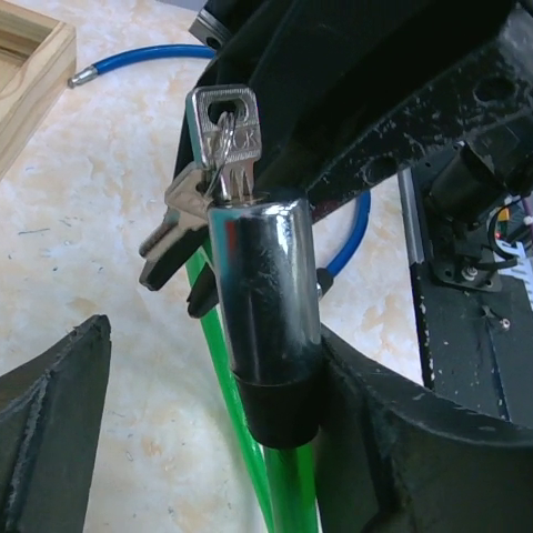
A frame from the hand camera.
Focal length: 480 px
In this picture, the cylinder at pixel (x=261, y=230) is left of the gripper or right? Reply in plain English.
Hmm, right.
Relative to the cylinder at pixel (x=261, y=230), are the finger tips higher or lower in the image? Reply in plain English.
In the image, the finger tips appear lower than the cylinder at pixel (x=261, y=230).
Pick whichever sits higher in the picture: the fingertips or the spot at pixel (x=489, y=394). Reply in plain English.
In the picture, the fingertips appear higher than the spot at pixel (x=489, y=394).
